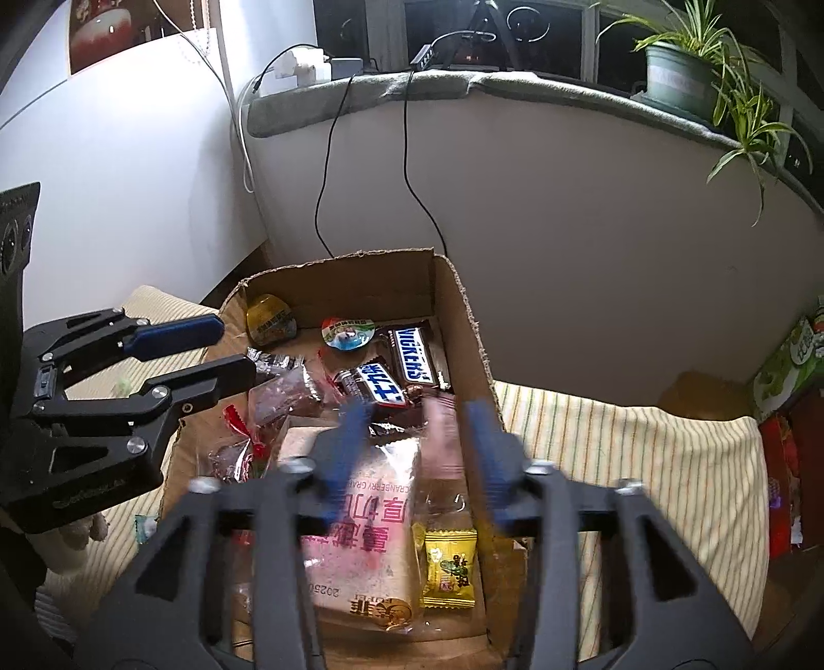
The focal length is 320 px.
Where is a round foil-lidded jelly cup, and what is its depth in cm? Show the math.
Pixel: (348, 333)
Opposite edges: (321, 333), (373, 337)
Span in the image = sqrt((373 - 321)**2 + (337 - 333)**2) = 52 px
Physical span ~ 4.1 cm
Distance = focal length * physical span / span in the image = 320 * 4.1 / 52 = 25.2 cm
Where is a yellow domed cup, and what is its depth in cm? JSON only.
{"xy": [269, 320], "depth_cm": 24.1}
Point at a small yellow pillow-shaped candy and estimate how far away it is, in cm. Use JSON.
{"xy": [449, 570], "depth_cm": 12.4}
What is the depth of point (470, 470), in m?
0.164
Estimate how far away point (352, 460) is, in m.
0.090
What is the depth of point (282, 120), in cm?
43.1
